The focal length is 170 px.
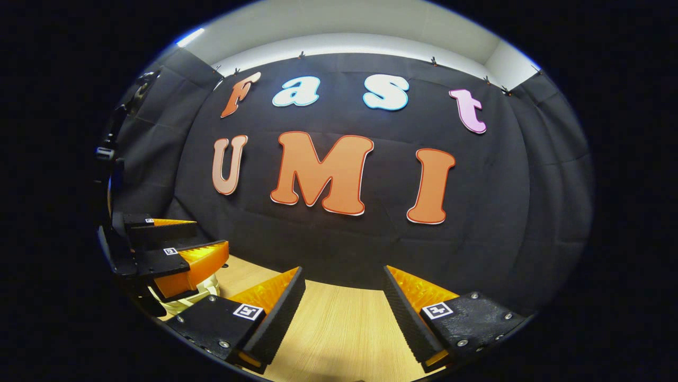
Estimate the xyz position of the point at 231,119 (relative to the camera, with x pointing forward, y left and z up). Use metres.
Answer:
(0.620, 0.540, 0.430)

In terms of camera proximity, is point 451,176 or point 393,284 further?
point 451,176

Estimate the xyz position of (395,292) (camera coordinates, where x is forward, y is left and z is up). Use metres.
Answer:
(0.102, -0.041, -0.081)

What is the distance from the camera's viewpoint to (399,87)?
516 millimetres

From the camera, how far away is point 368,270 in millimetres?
584

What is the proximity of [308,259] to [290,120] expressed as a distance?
0.622m

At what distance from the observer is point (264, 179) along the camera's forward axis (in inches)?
23.60

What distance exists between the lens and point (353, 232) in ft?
1.871

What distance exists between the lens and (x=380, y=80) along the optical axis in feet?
1.721

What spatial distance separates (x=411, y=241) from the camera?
545 millimetres

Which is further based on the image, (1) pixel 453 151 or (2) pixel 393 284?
(1) pixel 453 151

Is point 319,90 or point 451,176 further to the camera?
point 319,90

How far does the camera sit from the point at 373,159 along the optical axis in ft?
1.777

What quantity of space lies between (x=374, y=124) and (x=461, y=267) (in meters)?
0.747

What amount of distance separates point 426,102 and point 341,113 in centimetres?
35.0

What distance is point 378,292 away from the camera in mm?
599

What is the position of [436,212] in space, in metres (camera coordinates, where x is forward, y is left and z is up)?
(0.522, -0.334, -0.064)

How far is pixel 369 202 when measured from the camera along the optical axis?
1.811ft

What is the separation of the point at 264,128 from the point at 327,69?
0.421 m

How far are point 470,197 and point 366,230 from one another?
0.422m

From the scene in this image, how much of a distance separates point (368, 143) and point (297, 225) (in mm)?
416
